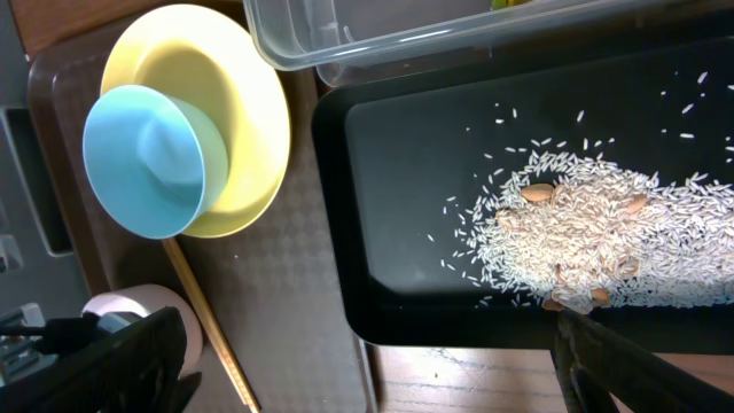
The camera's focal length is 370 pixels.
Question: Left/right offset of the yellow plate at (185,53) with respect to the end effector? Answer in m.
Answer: I'd say 0.149 m to the left.

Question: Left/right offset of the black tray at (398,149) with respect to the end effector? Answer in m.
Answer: I'd say 0.025 m to the right.

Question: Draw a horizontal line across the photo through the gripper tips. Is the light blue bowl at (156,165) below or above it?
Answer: The light blue bowl at (156,165) appears above the gripper tips in the photo.

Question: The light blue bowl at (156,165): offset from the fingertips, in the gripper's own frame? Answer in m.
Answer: Go 0.192 m to the left, 0.037 m down and 0.251 m forward.

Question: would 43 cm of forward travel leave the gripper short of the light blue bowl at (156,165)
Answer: No.

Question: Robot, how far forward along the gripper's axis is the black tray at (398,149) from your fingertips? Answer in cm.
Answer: I'd say 19.7 cm.

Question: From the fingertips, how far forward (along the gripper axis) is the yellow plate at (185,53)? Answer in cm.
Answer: The yellow plate at (185,53) is 25.6 cm ahead.

